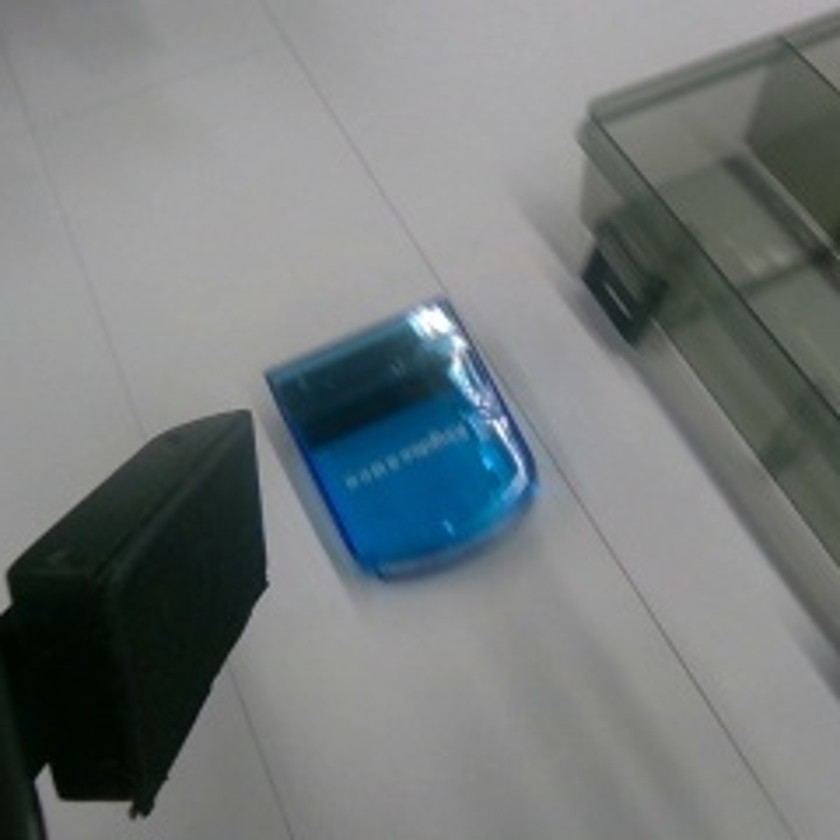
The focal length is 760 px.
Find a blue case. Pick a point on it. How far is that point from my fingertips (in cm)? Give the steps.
Where the fingertips would meet: pixel (548, 478), depth ≈ 11.2 cm
Blue case: pixel (404, 435), depth ≈ 17.8 cm
Ahead = object depth − fingertip depth = 17.8 − 11.2 = 6.6 cm
Right of the fingertips ≈ -2.8 cm
Down from the fingertips ≈ -0.5 cm
Distance = √(ahead² + right² + down²) = √(6.6² + (-2.8)² + (-0.5)²) = 7.2 cm
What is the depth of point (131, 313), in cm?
21.9
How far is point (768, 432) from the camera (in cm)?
18.3
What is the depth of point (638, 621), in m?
0.18
